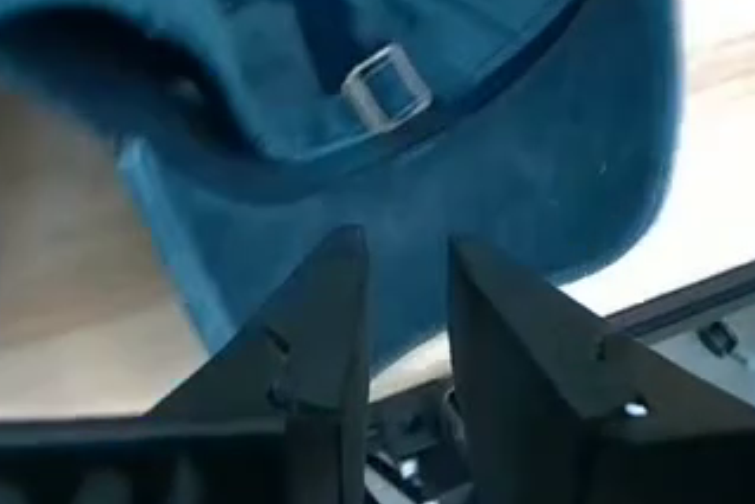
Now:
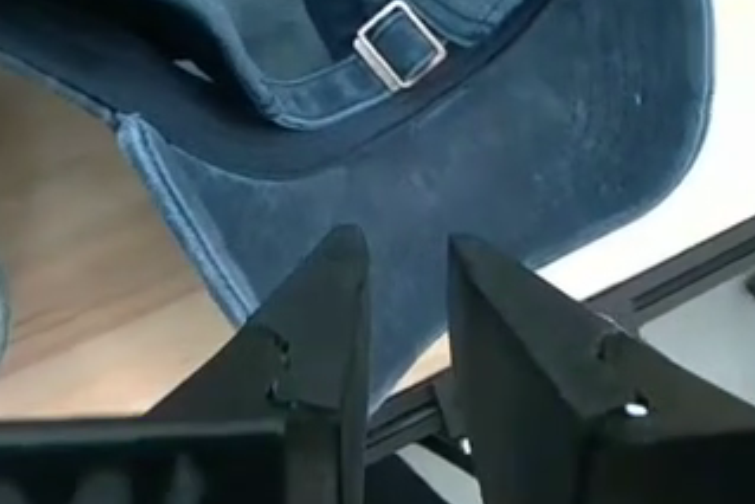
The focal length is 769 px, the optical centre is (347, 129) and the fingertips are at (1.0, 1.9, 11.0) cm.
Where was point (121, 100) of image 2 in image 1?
[125, 126]
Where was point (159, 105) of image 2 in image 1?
[158, 132]
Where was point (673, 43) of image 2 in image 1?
[640, 120]
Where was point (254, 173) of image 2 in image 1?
[237, 198]
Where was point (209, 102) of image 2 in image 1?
[204, 130]
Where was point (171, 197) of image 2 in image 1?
[160, 215]
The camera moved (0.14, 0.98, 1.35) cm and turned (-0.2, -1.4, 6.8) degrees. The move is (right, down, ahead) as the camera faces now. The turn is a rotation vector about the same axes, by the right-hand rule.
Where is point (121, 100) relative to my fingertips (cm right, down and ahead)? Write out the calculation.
In image 1: (125, 126)
Lens distortion: small
Without the rotation = (125, 126) rotated by (0.2, 1.4, -6.8) degrees = (146, 148)
Parallax in y = 148 - 100 = 48 px
Pixels from centre = 148 - 129 = 19 px
Depth = (focal length * move down - pixels from centre * move ahead) / parallax = (769 * 0.98 - 19 * 1.35) / 48 = (753.62 - 25.65) / 48 = 727.97 / 48 = 15.2 cm
Right of the camera = (x - centre x) * depth / focal length = (121 - 347) * 15.2 / 769 = -4.5 cm
Down from the camera = (y - centre y) * depth / focal length = (100 - 129) * 15.2 / 769 = -0.6 cm
Offset = (right, down, depth) - fingertips = (-4.5, -0.6, 15.2) - (1.0, 1.9, 11.0) = (-5.5, -2.5, 4.2) cm
Would the fingertips close on that exact spot? no
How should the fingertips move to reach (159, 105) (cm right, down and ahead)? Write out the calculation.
In image 1: (158, 132)
Lens distortion: small
Without the rotation = (158, 132) rotated by (0.2, 1.4, -6.8) degrees = (179, 150)
Parallax in y = 150 - 105 = 45 px
Pixels from centre = 150 - 129 = 21 px
Depth = (focal length * move down - pixels from centre * move ahead) / parallax = (769 * 0.98 - 21 * 1.35) / 45 = (753.62 - 28.35) / 45 = 725.27 / 45 = 16.1 cm
Right of the camera = (x - centre x) * depth / focal length = (159 - 347) * 16.1 / 769 = -3.9 cm
Down from the camera = (y - centre y) * depth / focal length = (105 - 129) * 16.1 / 769 = -0.5 cm
Offset = (right, down, depth) - fingertips = (-3.9, -0.5, 16.1) - (1.0, 1.9, 11.0) = (-4.9, -2.4, 5.1) cm
Would the fingertips close on that exact spot? no
